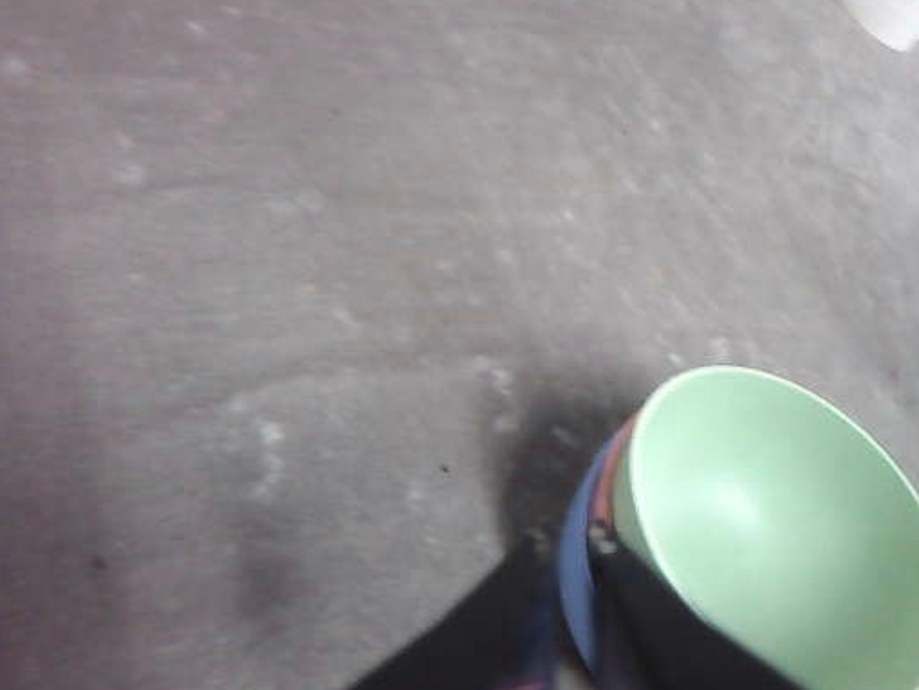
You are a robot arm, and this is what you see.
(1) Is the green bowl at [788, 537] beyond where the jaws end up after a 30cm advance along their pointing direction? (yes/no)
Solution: no
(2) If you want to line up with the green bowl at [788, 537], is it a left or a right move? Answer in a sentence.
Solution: Relative to the end effector, the green bowl at [788, 537] falls on the right.
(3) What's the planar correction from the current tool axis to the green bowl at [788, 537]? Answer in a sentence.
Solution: The in-plane displacement from the gripper axis to the green bowl at [788, 537] amounts to 10.6cm to the right and 14.1cm down.
